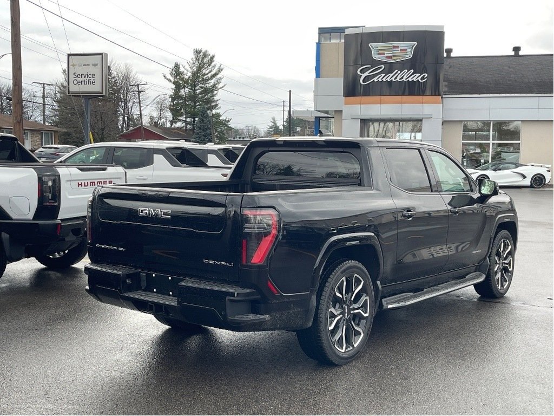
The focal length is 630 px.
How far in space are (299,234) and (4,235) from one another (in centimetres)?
403

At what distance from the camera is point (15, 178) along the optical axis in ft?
22.9

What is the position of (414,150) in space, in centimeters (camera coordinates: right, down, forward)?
(134, -56, 613)

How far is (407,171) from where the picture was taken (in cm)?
591

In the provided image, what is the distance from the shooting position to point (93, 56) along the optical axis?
30516 millimetres

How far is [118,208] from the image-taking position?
5.02 meters

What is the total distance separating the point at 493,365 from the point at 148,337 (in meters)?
2.94

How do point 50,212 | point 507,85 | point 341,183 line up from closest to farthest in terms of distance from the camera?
point 341,183 < point 50,212 < point 507,85

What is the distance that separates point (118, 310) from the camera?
661 centimetres

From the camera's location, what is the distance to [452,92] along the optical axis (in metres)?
37.0

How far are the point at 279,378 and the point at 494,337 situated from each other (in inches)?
89.2

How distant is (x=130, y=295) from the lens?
477cm

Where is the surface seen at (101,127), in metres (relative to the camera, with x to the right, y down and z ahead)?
(-21.19, -9.76, 75.94)

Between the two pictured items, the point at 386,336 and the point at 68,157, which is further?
the point at 68,157

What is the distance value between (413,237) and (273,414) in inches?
90.9

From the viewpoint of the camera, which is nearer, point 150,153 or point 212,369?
point 212,369

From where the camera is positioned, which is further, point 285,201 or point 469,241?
point 469,241

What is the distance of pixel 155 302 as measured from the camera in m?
4.61

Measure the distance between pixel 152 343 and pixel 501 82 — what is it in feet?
119

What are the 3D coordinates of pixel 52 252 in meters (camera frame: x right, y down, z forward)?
(-2.66, 0.53, 7.45)

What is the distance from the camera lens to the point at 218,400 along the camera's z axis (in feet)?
13.8

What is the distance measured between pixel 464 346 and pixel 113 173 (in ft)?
16.4

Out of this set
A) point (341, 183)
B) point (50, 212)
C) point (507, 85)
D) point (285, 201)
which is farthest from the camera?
point (507, 85)
